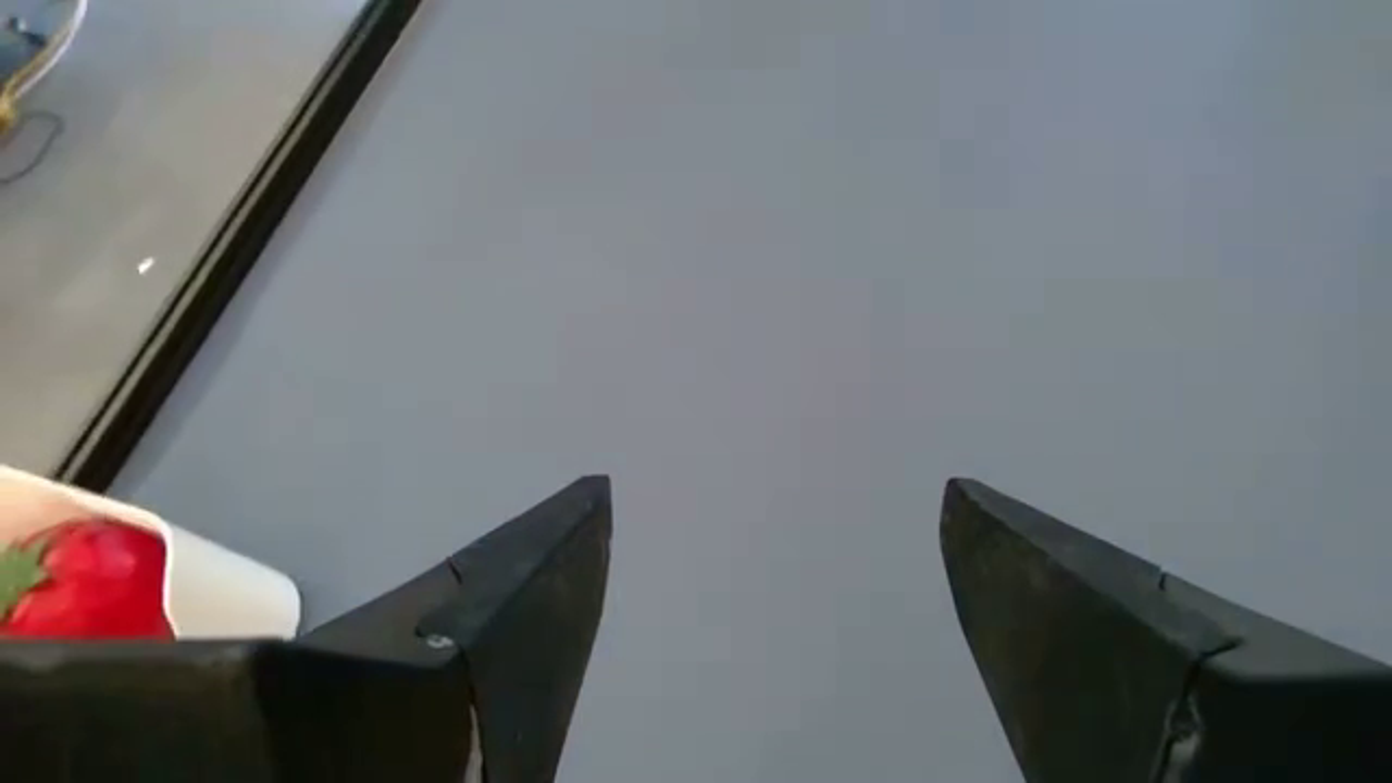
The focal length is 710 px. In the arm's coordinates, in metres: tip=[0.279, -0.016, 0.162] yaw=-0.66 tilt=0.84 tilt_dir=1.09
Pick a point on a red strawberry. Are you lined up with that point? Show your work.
Red strawberry: pixel (83, 568)
Where the gripper would land if lowered vertically: (825, 661)
Gap right in the image ~ -0.273 m
Gap up in the image ~ 0.031 m
Image right, in the arm's axes = (cos(yaw), sin(yaw)) = (cos(-0.66), sin(-0.66)) = (0.790, -0.613)
Image up, in the arm's axes = (-sin(yaw), cos(yaw)) = (0.613, 0.790)
Move = gap right * image right + gap up * image up = -0.273 * (0.790, -0.613) + 0.031 * (0.613, 0.790) = (-0.197, 0.192) m
Target = tip + move = (0.279, -0.016) + (-0.197, 0.192) = (0.082, 0.176) m
Length of the move = sqrt((-0.197)**2 + 0.192**2) = 0.275 m
Lined up (within 0.02 m)? 0.275 >= 0.02, so no
